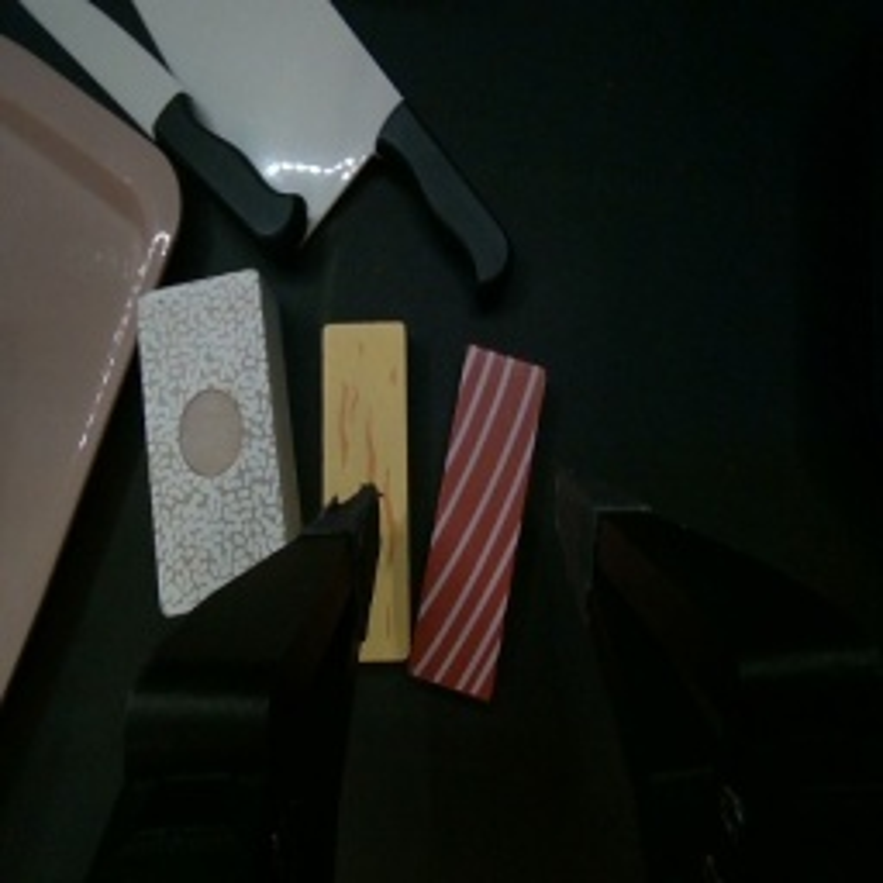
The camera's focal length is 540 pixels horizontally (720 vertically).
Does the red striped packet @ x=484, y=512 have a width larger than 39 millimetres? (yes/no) No
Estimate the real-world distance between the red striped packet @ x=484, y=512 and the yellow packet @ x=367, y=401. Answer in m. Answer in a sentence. Between the red striped packet @ x=484, y=512 and the yellow packet @ x=367, y=401, the distance is 0.045 metres.
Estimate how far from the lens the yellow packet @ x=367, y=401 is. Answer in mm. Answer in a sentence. Along the camera's viewing axis, the yellow packet @ x=367, y=401 is 171 millimetres out.
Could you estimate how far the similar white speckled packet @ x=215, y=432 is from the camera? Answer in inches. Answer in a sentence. Along the camera's viewing axis, the similar white speckled packet @ x=215, y=432 is 6.5 inches out.
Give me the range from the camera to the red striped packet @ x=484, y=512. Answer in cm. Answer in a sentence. The camera is separated from the red striped packet @ x=484, y=512 by 17.0 centimetres.
